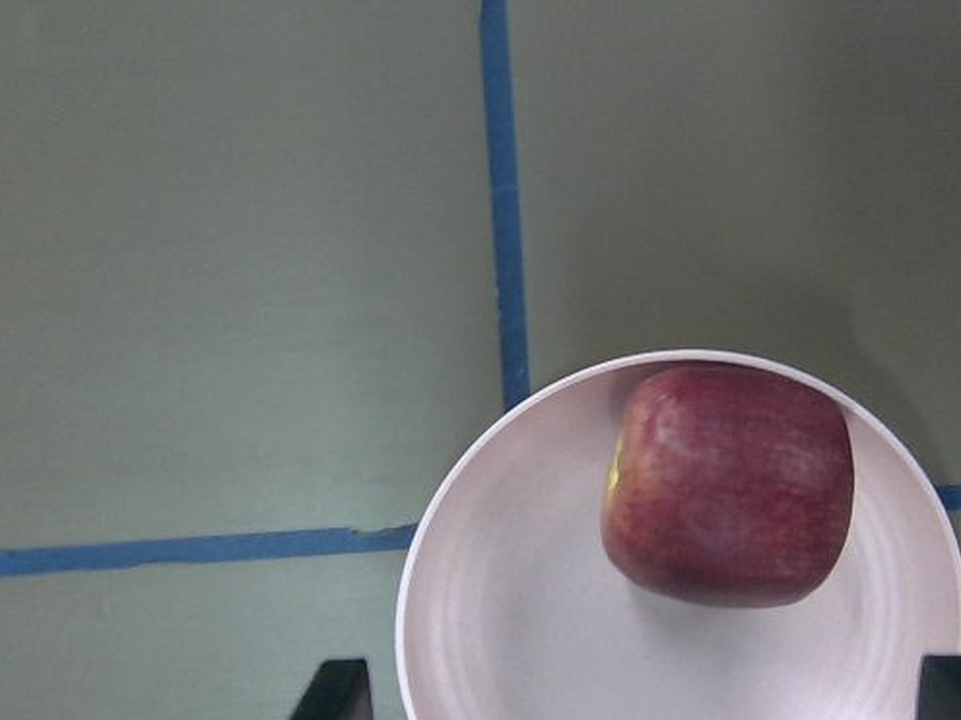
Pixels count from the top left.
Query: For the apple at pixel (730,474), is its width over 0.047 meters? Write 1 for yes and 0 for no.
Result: 1
